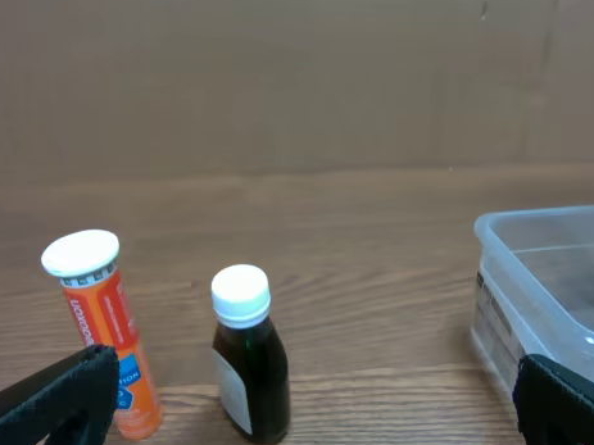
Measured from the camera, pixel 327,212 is twenty inches away.
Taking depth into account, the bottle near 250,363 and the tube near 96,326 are three inches apart.
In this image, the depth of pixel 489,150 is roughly twenty-four inches.
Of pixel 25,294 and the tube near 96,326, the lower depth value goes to the tube near 96,326.
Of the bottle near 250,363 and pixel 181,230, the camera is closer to the bottle near 250,363.
